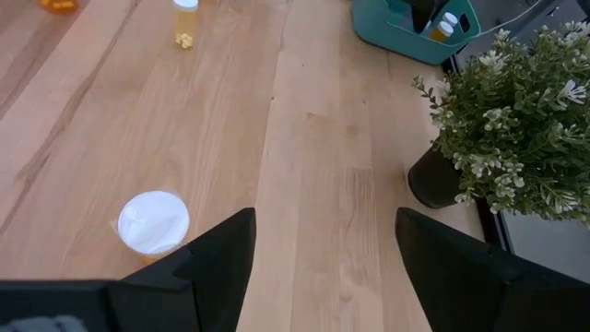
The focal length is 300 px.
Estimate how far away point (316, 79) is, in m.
0.418
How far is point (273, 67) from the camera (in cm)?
40.1
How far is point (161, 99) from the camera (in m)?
0.323
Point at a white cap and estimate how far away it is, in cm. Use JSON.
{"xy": [152, 225], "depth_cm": 20.0}
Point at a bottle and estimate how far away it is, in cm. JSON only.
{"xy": [441, 33], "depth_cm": 48.5}
